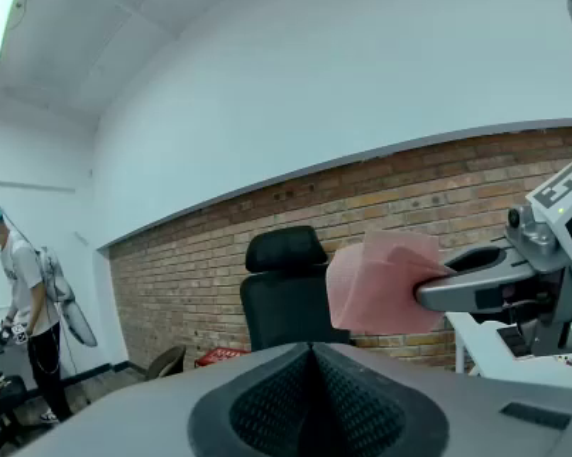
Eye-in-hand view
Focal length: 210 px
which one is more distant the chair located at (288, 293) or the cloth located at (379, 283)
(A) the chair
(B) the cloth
(A) the chair
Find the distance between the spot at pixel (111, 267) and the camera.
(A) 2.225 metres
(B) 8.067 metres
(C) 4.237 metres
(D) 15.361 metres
(A) 2.225 metres
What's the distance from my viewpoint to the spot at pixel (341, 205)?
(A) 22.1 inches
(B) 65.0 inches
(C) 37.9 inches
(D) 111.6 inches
(C) 37.9 inches
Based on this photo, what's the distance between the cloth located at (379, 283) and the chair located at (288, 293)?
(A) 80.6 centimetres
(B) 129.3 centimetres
(A) 80.6 centimetres
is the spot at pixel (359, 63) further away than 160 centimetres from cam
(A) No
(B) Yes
(A) No
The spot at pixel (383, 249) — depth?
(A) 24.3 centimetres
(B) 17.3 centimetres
(B) 17.3 centimetres
